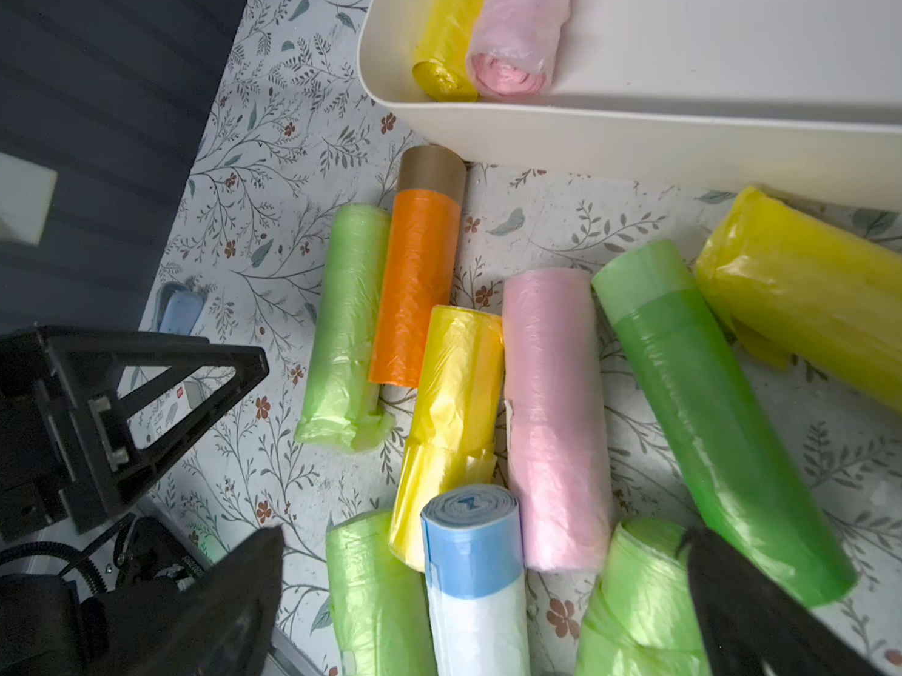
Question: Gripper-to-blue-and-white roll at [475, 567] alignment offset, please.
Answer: The move is 0.006 m to the left and 0.078 m down.

